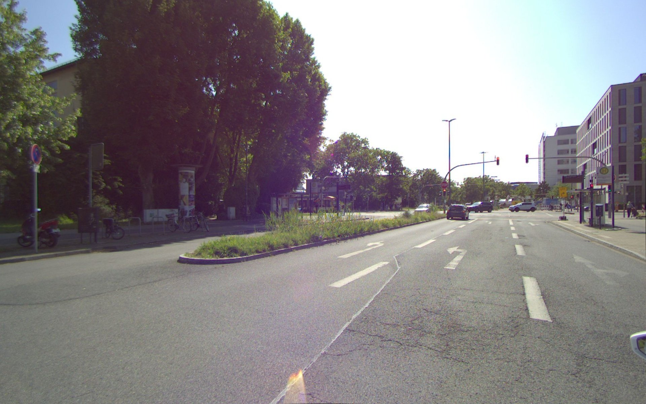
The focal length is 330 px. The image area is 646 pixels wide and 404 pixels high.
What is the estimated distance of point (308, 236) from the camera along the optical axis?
11.3 metres

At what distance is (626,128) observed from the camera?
7108 centimetres

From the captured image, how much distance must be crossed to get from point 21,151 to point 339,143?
7105 centimetres

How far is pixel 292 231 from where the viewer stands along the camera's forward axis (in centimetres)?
1122

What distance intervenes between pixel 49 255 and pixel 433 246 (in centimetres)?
1173

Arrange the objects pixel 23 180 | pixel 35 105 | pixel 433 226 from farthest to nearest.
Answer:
pixel 23 180 > pixel 433 226 > pixel 35 105

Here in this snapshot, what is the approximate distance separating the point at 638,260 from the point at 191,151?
2891 centimetres

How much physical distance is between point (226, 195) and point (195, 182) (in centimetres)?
323

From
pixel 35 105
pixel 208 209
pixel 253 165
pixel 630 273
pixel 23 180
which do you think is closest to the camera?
pixel 630 273

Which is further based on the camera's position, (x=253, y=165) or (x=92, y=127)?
(x=253, y=165)

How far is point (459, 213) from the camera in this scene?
31821mm

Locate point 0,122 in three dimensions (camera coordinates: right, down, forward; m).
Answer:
(-8.80, -2.13, 8.98)

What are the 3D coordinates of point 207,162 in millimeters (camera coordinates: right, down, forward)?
(-11069, -3816, 31015)

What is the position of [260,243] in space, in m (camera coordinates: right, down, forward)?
(-1.80, 1.04, 9.15)

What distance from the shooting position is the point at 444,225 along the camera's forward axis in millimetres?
21318

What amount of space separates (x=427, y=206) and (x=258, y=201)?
789 inches

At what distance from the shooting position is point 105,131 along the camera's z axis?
26.8 meters

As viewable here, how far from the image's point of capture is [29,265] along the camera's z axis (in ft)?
25.7

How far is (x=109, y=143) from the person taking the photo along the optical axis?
88.6 feet

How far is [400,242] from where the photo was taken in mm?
12196

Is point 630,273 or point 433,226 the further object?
point 433,226

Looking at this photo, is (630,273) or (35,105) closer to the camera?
(630,273)

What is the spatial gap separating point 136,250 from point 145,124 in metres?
14.5
